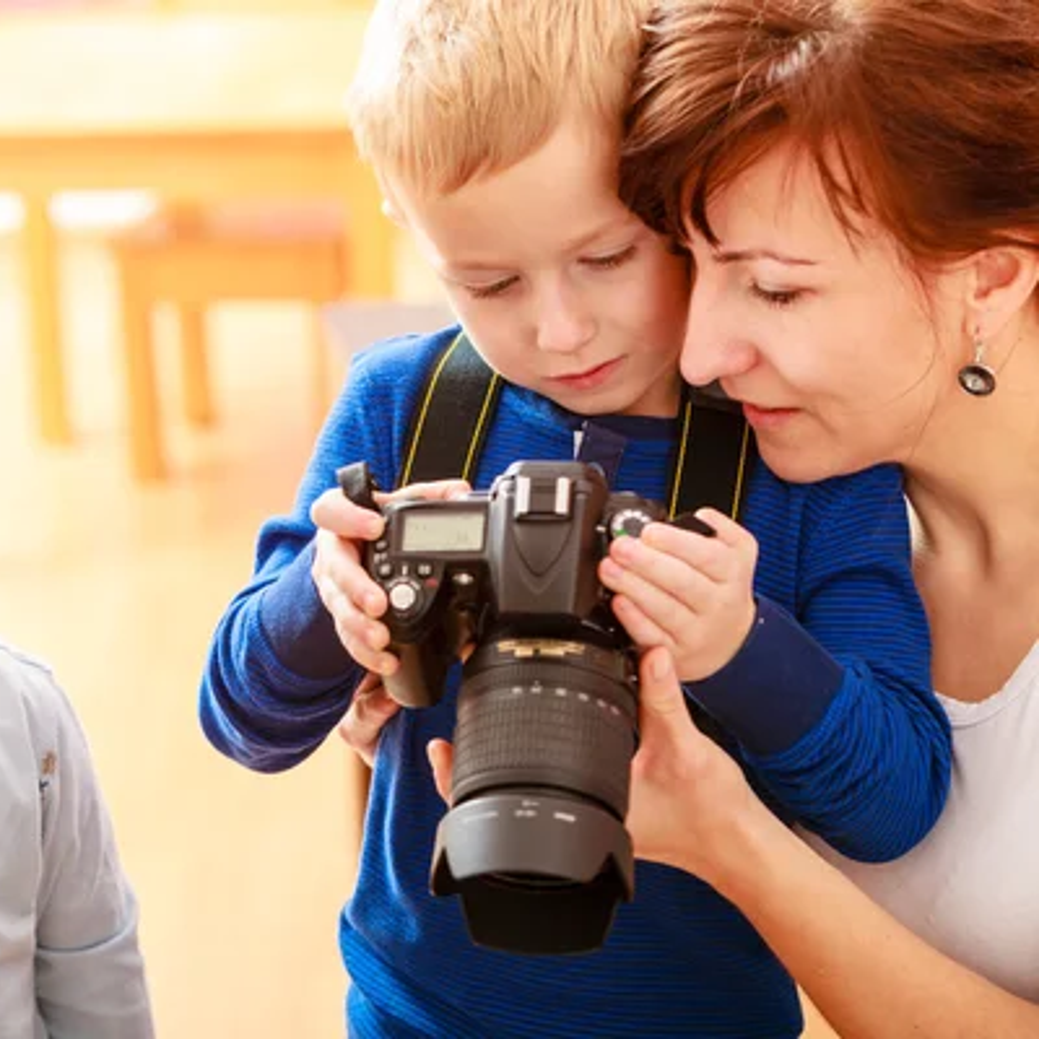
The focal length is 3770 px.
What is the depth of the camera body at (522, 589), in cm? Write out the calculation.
Edge pixels: (348, 500), (655, 502)
Real size ~ 12.4 cm
Apparent size = sqrt((655 - 348)**2 + (502 - 500)**2) = 307 px
Depth = focal length * real size / apparent size = 3770 * 12.4 / 307 = 152.3 cm
